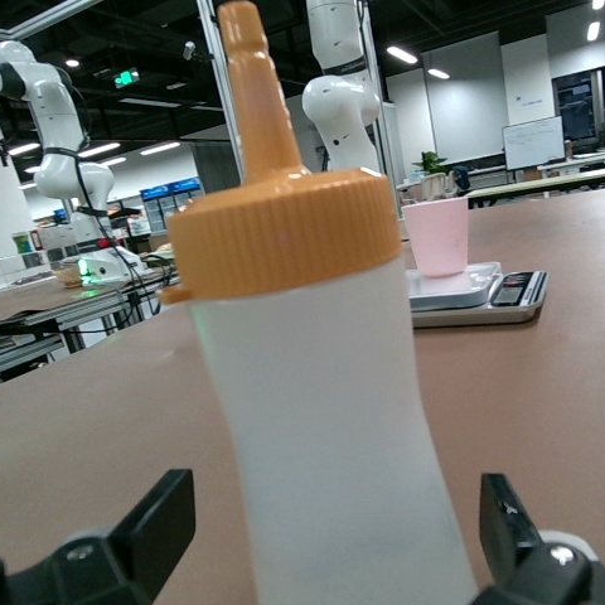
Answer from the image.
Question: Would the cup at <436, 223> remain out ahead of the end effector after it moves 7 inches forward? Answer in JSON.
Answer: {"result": true}

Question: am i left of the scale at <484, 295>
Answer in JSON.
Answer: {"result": true}

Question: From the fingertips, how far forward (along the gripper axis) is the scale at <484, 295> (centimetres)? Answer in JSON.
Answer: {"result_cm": 32.8}

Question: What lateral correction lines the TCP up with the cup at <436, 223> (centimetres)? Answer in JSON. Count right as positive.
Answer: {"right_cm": 8.4}

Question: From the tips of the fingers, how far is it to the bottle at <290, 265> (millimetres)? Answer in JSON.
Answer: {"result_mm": 108}

